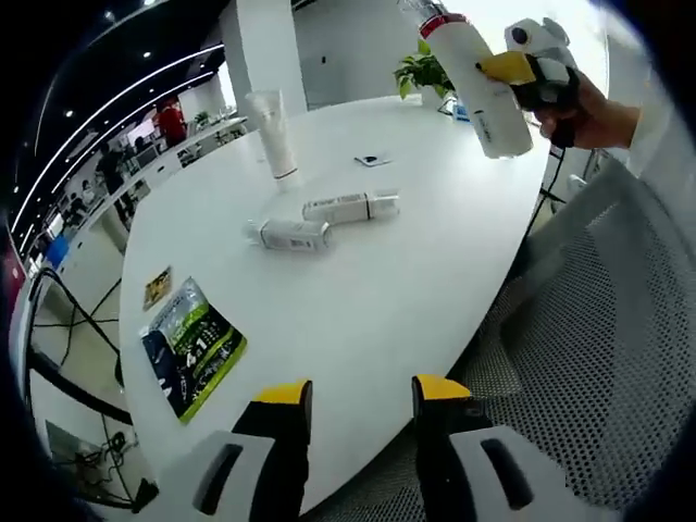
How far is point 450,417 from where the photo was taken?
6.8 centimetres

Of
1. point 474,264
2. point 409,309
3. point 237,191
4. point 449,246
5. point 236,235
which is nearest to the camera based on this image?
point 409,309

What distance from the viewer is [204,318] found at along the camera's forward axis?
0.21m

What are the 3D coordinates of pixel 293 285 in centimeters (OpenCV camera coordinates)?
(-6.8, 1.1, 23.1)

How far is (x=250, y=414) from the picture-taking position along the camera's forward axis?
7.0 centimetres

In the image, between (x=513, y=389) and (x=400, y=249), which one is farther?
(x=400, y=249)

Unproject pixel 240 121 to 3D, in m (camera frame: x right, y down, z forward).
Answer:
(-1.213, -1.580, 1.738)

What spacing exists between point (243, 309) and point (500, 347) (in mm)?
252

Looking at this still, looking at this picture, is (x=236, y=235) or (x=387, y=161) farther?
(x=387, y=161)

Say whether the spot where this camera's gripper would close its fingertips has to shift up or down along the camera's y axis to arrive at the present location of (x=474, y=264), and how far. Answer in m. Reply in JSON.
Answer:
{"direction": "up", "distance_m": 0.062}

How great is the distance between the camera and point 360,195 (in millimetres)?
278

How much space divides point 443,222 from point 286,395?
0.862 ft

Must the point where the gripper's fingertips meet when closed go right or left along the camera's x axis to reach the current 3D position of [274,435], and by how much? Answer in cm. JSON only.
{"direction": "left", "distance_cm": 2.6}

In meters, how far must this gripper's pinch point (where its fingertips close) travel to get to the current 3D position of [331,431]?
0.07

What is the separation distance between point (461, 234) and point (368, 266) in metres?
0.12

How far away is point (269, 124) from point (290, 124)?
70.4 cm

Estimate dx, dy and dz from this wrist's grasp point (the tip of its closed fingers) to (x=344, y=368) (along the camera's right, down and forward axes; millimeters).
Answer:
(-9, 23, 48)

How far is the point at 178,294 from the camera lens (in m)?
0.24

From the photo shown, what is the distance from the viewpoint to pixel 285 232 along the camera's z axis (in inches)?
9.85

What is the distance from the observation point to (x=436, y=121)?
2.178ft

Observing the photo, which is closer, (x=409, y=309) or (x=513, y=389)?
(x=513, y=389)

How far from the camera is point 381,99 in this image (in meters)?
1.12

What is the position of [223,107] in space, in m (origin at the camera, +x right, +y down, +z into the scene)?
(-3.118, -3.866, 3.526)

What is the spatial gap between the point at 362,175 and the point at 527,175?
37.0 cm

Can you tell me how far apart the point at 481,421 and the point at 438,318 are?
5.26 inches

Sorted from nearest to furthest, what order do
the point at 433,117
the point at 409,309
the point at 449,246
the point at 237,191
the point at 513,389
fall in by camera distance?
the point at 513,389, the point at 409,309, the point at 449,246, the point at 237,191, the point at 433,117

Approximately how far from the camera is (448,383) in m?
0.09
